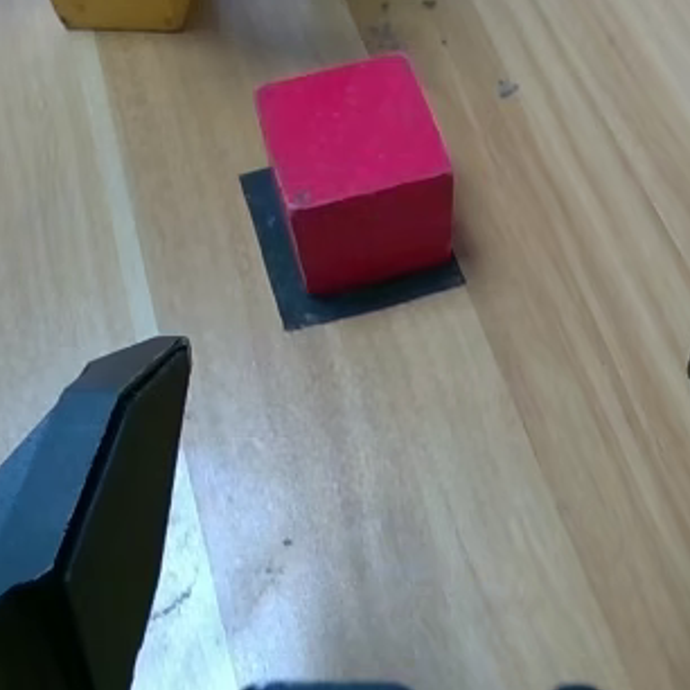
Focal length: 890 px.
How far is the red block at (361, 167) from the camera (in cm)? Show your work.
Real span ~ 5.3 cm
Endpoints: (334, 68), (391, 275)
Span in the image = sqrt((391 - 334)**2 + (275 - 68)**2) = 215 px
Distance = focal length * real span / span in the image = 890 * 5.3 / 215 = 21.9 cm
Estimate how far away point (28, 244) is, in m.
0.25
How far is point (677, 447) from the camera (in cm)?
20.9
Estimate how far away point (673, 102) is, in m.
0.26
